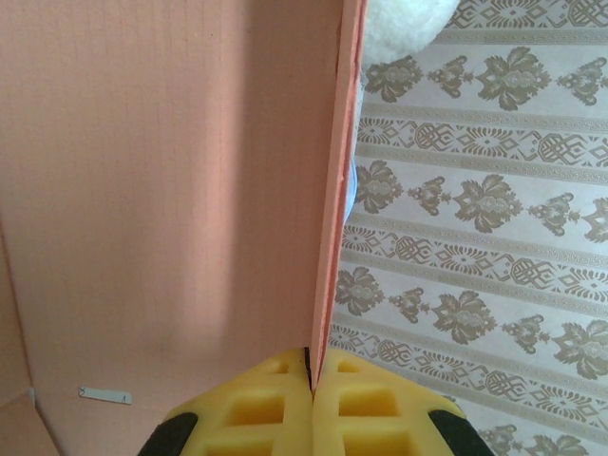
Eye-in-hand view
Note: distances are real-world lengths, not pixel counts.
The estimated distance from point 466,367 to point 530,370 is three inches.
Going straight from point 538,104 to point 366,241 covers ten inches.
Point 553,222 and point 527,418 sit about nine inches from each other.
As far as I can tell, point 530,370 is seventeen inches from the camera.
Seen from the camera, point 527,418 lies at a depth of seventeen inches.
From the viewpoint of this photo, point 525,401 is seventeen inches away.
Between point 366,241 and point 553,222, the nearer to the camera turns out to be point 553,222.
